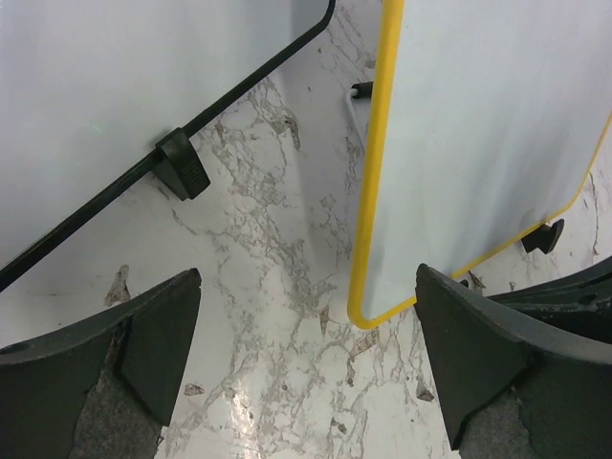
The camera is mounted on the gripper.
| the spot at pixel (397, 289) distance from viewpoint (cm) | 20.3 |
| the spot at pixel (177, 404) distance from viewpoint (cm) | 17.2 |
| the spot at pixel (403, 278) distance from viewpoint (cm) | 20.3 |
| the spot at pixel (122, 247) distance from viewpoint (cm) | 17.2 |
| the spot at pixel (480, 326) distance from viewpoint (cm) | 9.2 |
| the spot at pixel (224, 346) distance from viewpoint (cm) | 18.8 |
